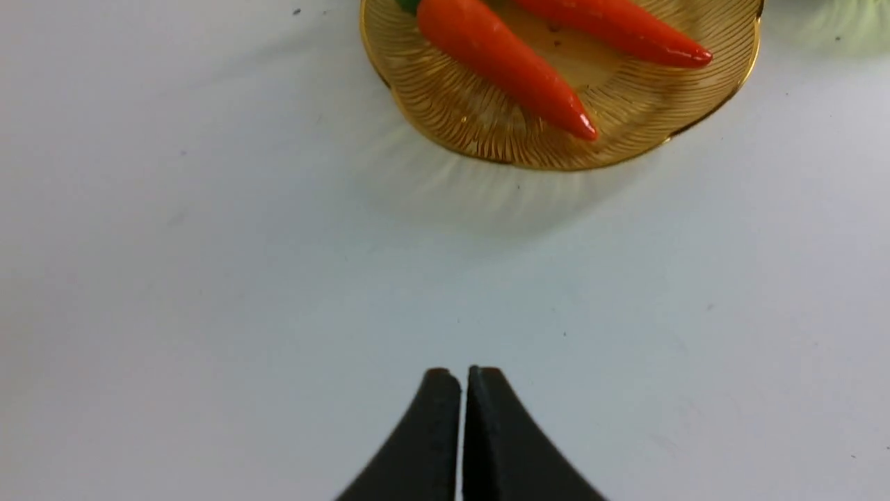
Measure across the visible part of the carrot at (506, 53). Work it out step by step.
True span ≈ 3.1 cm
Edges: (488, 81), (517, 38)
Span in pixels = √((517 − 488)² + (81 − 38)²) = 52 px
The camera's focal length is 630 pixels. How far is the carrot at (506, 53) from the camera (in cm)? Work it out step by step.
Depth = focal length × true span / span in pixels = 630 × 3.1 / 52 = 37.6 cm
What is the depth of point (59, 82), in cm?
47.0
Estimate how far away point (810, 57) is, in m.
0.40
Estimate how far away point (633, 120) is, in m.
0.39
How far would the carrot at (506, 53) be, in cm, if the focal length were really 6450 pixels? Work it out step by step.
Depth = focal length × true span / span in pixels = 6450 × 3.1 / 52 = 384.5 cm
